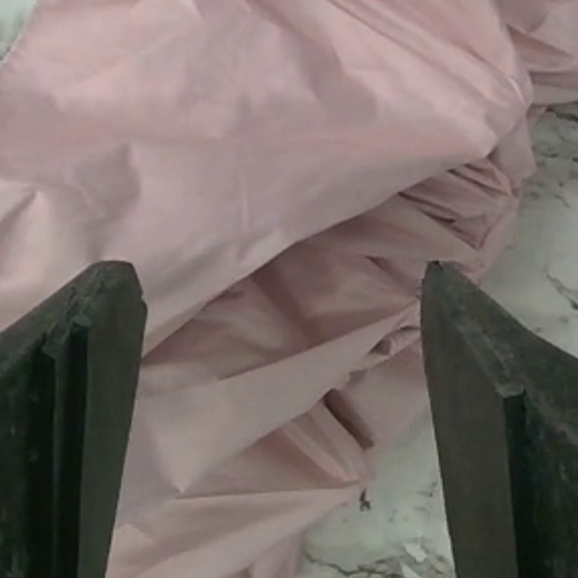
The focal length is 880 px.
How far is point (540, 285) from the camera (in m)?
0.301
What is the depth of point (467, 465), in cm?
10.5
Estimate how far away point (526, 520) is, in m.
0.077
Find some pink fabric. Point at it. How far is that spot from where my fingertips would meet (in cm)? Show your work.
Where the fingertips would meet: pixel (277, 283), depth ≈ 14.9 cm
Pink fabric: pixel (241, 126), depth ≈ 22.8 cm
Forward = object depth − fingertip depth = 22.8 − 14.9 = 7.9 cm
Right of the fingertips ≈ -1.2 cm
Down from the fingertips ≈ -3.0 cm
Straight-line distance = √(forward² + right² + down²) = √(7.9² + (-1.2)² + (-3.0)²) = 8.5 cm
